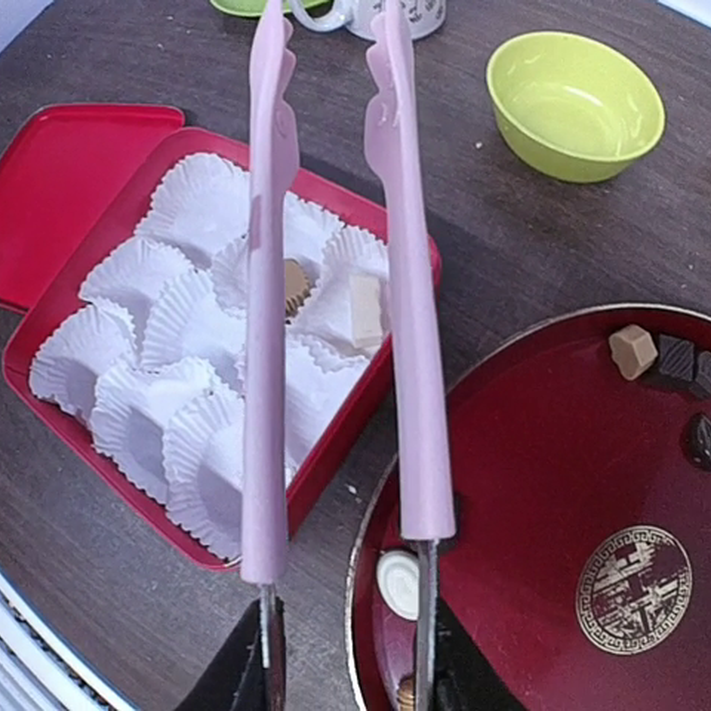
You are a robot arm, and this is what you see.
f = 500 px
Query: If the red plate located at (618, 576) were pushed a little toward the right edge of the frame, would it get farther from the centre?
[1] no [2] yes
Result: 2
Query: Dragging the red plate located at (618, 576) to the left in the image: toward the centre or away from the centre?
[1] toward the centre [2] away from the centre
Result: 1
